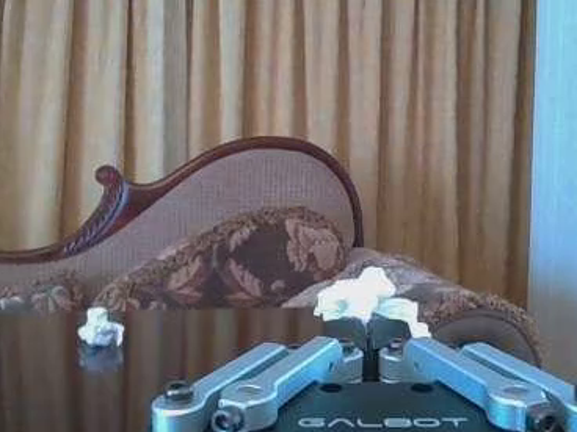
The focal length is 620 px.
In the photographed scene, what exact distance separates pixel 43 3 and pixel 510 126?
6.602ft

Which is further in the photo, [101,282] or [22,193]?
[22,193]

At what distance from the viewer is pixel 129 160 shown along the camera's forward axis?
2.434 metres

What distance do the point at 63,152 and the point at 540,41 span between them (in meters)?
1.862

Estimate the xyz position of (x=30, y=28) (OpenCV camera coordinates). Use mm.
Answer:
(-975, -714, 2361)

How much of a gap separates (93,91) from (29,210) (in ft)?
1.697

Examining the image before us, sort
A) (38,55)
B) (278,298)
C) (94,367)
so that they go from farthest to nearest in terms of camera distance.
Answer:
(38,55) → (278,298) → (94,367)

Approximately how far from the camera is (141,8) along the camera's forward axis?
2389mm

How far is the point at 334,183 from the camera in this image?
2012 mm

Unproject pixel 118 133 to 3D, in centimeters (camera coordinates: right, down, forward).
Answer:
(-65.1, -32.0, 240.4)

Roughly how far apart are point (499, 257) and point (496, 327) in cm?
164.4

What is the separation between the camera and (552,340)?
2.129m

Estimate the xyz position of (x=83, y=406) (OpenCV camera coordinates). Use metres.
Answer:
(-0.159, 0.149, 0.498)

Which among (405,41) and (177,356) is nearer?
(177,356)

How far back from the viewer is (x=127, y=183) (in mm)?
1951

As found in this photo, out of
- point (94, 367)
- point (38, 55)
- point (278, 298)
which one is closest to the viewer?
point (94, 367)

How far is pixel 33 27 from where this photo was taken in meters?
2.361

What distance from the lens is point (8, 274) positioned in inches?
71.27

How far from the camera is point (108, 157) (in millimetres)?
2397

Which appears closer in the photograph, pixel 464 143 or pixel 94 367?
pixel 94 367

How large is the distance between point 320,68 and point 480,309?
1.587 metres

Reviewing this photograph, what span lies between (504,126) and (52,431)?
2.592 meters

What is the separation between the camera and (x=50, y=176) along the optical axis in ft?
7.850
